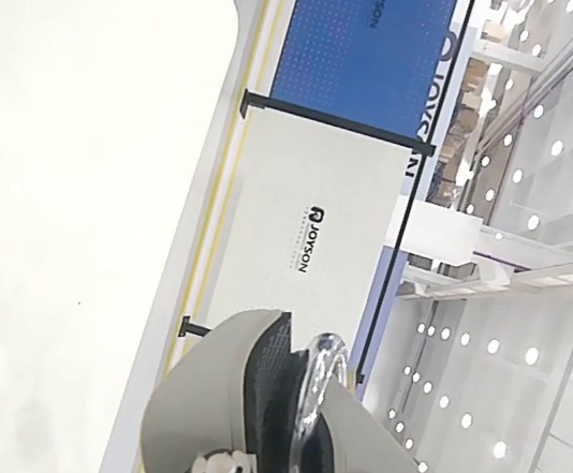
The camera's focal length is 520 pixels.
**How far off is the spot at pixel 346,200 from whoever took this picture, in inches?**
128 in

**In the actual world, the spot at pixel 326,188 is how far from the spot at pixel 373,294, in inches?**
28 in

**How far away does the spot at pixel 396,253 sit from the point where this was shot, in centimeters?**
322 cm

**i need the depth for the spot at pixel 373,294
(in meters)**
3.27 m

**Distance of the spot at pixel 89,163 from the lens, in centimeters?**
40 cm

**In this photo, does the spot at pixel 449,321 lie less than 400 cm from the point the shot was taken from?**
No

